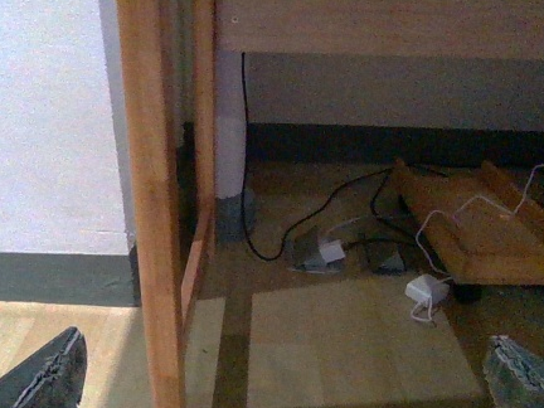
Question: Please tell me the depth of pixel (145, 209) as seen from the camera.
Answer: Roughly 48.2 cm

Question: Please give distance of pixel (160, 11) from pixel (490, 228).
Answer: Roughly 83.9 cm

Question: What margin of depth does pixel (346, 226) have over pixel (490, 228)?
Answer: Roughly 16.6 cm

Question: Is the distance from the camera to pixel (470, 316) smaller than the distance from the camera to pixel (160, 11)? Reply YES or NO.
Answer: NO

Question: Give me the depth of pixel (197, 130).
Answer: Roughly 90.6 cm

